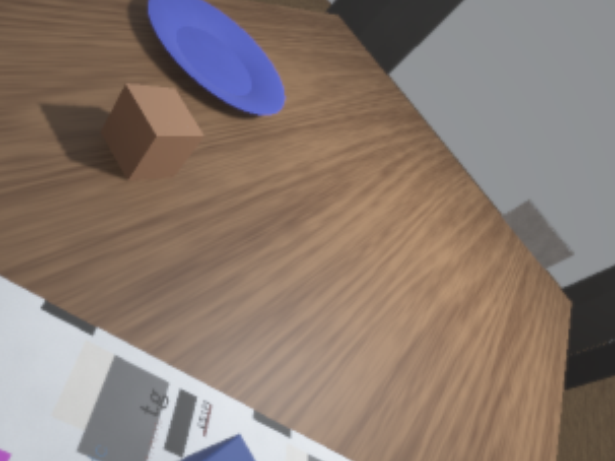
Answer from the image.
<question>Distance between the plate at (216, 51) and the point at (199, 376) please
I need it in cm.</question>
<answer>35.3 cm</answer>
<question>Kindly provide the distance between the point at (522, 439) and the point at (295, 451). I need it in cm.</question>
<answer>32.1 cm</answer>
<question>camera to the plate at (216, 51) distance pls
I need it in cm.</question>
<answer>48.0 cm</answer>
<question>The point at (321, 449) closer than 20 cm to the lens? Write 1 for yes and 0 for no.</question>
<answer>0</answer>
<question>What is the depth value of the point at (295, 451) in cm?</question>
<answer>23.5 cm</answer>
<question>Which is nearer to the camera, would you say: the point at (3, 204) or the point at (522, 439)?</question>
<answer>the point at (3, 204)</answer>
